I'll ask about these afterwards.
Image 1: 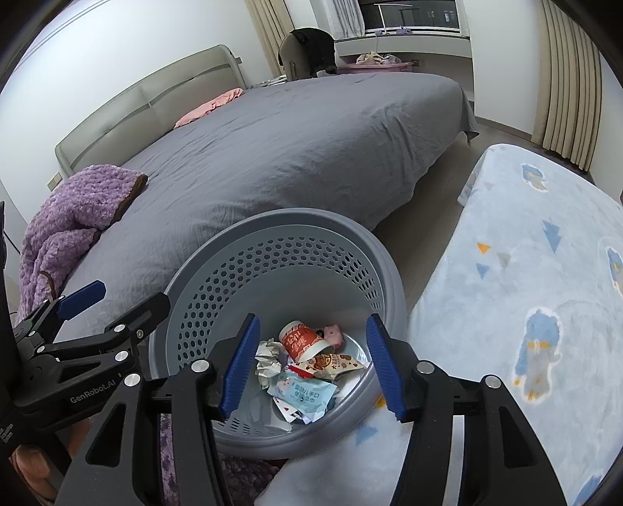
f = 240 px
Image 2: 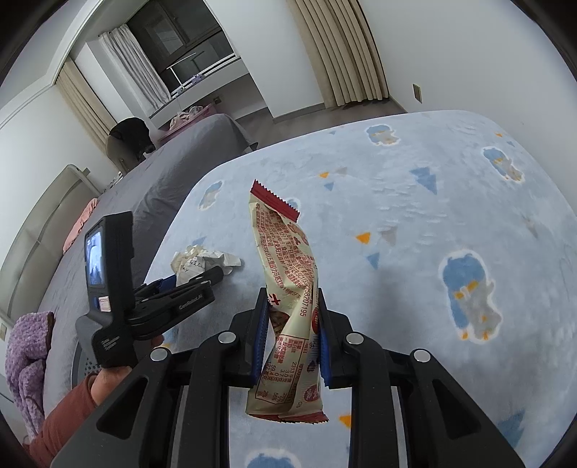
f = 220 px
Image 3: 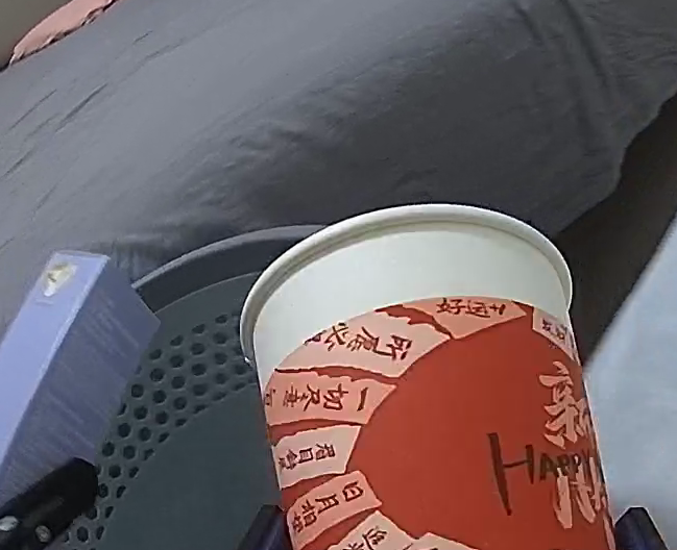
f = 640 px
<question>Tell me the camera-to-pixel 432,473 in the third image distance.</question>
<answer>3.6 inches</answer>
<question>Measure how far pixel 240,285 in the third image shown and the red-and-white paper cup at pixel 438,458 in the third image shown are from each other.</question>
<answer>10.1 inches</answer>
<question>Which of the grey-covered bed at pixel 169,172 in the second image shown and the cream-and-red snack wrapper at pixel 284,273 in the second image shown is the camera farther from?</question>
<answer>the grey-covered bed</answer>
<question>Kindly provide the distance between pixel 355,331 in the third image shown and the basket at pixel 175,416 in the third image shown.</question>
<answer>11.5 inches</answer>
